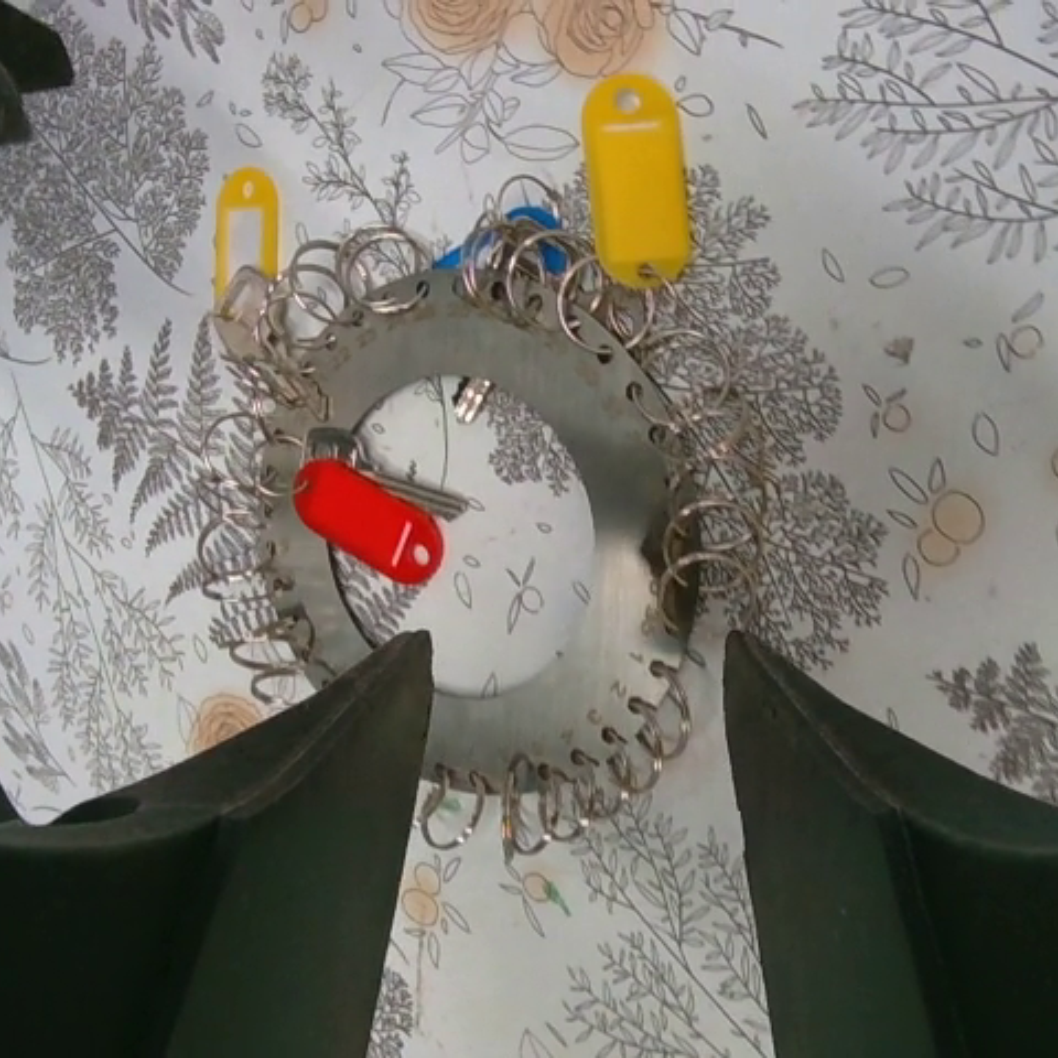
grip width for the yellow key at <633, 148> (cm): 2.1
camera depth of the red tag at <344, 505> (cm): 24.2
the red tag at <344, 505> width across (cm): 2.0
estimated depth of the yellow key at <633, 148> (cm): 19.5
